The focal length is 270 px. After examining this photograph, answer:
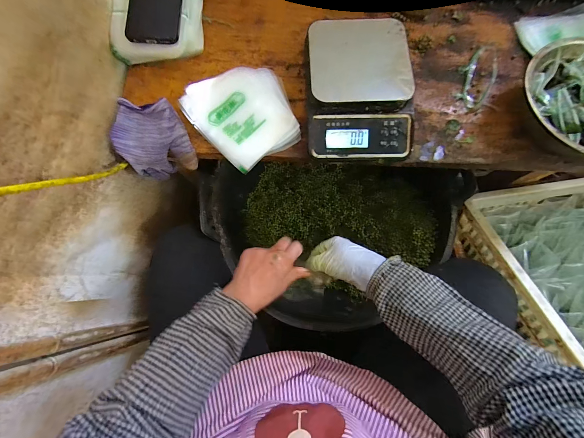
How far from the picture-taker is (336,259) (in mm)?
379

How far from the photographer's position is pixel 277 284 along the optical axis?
36.1 centimetres

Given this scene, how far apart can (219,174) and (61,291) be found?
293 millimetres

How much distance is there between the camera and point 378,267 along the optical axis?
349 mm

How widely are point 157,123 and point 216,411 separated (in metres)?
0.412

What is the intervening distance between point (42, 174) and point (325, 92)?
366mm

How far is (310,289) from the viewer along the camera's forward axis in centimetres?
44.1

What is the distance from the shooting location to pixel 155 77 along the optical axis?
0.444 metres

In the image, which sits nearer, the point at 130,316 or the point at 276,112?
the point at 276,112

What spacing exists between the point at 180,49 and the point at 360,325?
54.6 cm

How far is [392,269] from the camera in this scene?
0.339 m

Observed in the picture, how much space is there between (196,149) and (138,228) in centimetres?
21.1

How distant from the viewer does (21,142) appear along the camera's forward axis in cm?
28.9

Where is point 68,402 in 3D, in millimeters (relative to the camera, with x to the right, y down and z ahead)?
(-298, 245, 358)

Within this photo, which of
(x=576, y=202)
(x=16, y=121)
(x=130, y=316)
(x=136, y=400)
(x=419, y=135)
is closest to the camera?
(x=136, y=400)

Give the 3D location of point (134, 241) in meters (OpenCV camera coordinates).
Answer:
(-0.287, 0.040, 0.491)

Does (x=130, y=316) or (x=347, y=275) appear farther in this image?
(x=130, y=316)

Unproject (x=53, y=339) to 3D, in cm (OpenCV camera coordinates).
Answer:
(-27.5, 14.0, 30.9)

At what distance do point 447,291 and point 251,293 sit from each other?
0.239m

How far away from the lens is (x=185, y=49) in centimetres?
42.6

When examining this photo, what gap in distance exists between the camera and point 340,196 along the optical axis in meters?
0.617

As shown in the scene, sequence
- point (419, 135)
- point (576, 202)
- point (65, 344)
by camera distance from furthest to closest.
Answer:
point (576, 202), point (419, 135), point (65, 344)
